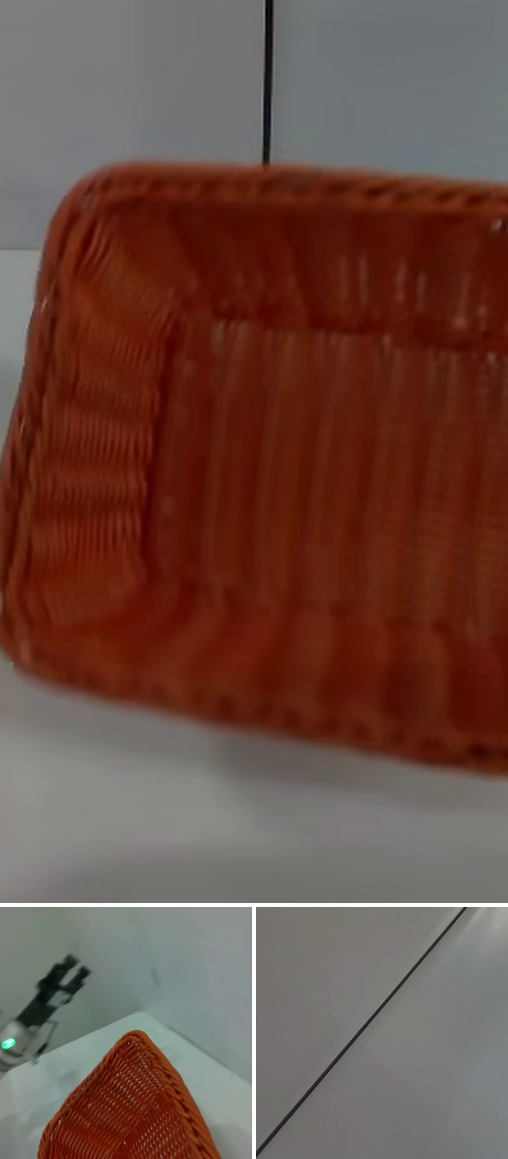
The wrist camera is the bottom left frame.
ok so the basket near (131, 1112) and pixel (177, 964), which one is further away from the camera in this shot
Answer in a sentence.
Between the basket near (131, 1112) and pixel (177, 964), the more distant from the lens is pixel (177, 964).
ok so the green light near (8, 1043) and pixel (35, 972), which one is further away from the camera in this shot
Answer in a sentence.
Between the green light near (8, 1043) and pixel (35, 972), the more distant from the lens is pixel (35, 972).
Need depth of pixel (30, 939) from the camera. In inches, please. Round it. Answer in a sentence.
Pixel (30, 939) is at a depth of 37 in.
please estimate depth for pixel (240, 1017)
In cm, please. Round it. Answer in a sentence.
From where the picture was taken, pixel (240, 1017) is about 46 cm away.
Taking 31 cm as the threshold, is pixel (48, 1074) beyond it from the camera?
Yes.
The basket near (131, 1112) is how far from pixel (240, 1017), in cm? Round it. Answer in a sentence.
A straight line from pixel (240, 1017) to the basket near (131, 1112) would be 22 cm long.
